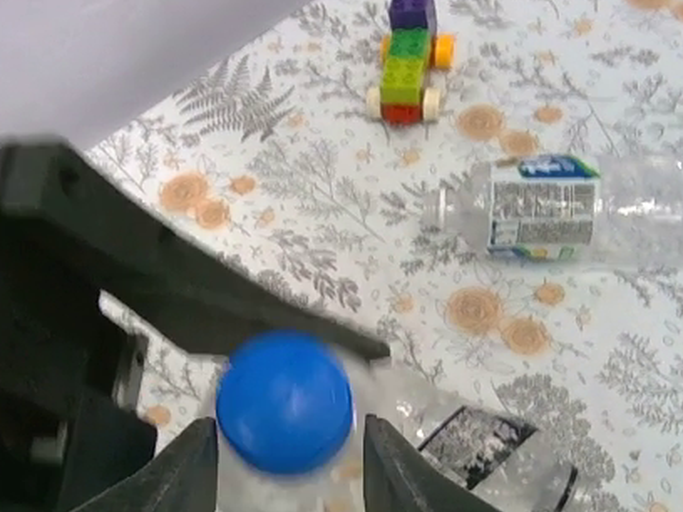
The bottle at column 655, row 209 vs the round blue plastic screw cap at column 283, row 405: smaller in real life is the round blue plastic screw cap.
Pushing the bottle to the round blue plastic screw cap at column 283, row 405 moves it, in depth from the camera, closer
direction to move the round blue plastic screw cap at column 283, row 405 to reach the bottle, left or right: right
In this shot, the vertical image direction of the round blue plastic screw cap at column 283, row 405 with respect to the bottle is down.
